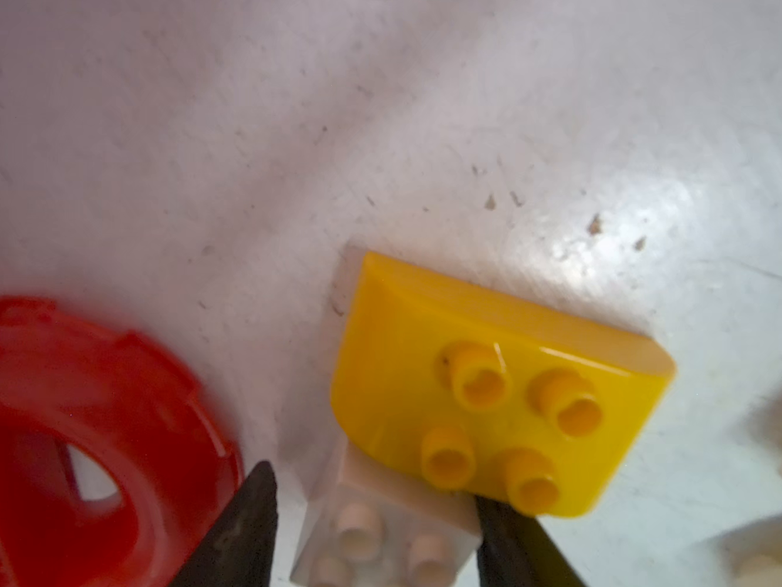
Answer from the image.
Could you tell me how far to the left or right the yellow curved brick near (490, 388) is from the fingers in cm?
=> right by 2 centimeters
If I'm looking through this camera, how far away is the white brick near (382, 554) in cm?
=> about 8 centimeters
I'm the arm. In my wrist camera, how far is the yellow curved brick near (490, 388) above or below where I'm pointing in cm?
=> up by 4 centimeters
